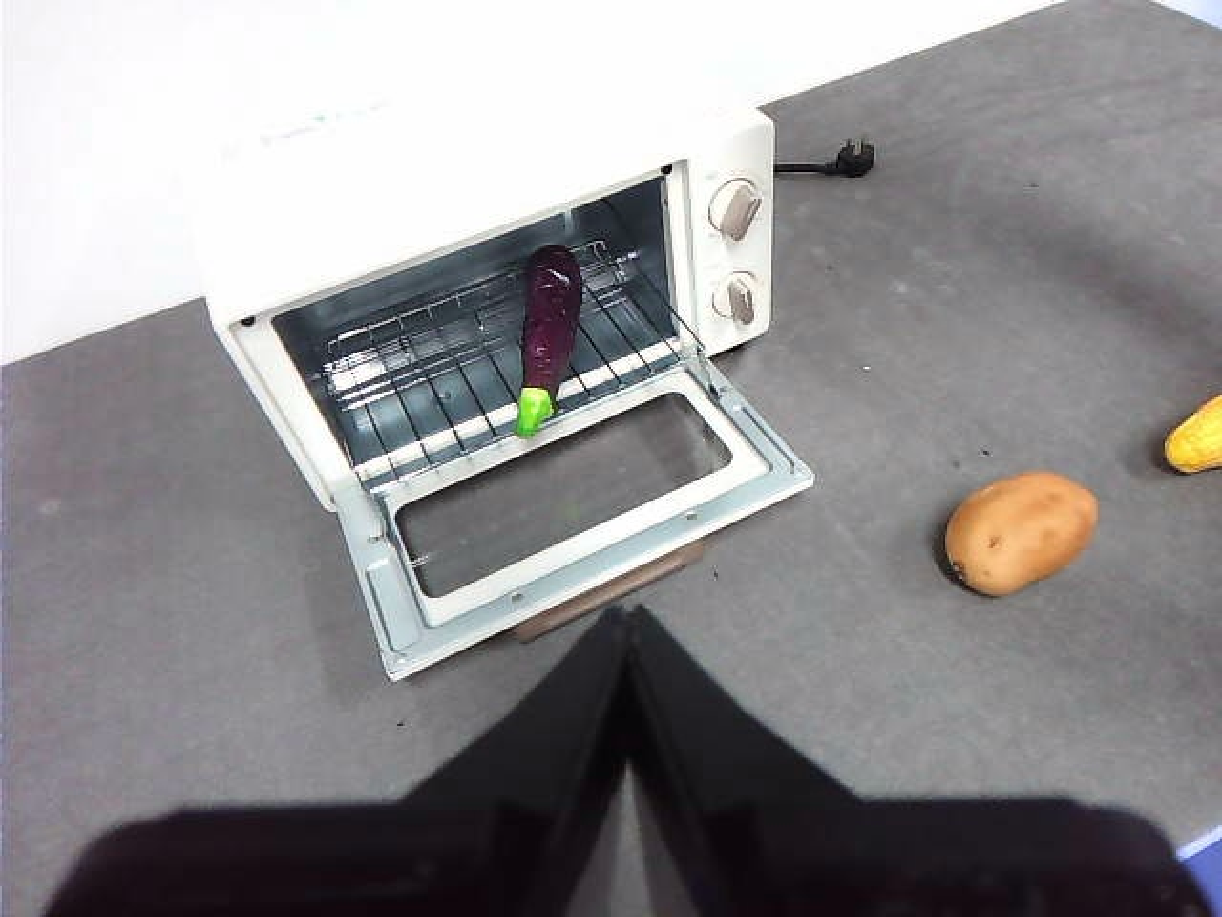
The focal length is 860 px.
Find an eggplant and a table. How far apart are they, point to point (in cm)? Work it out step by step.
Eggplant: pixel (548, 331), depth ≈ 57.8 cm
Table: pixel (155, 537), depth ≈ 65.6 cm
Gap across the image ≈ 33.5 cm
Depth gap = 65.6 - 57.8 = 7.8 cm
Straight-line distance = sqrt(gap across the image^2 + depth gap^2) = sqrt(33.5^2 + 7.8^2) = 34.4 cm
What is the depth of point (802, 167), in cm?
86.6
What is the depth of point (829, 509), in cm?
59.7
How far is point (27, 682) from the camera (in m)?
0.583
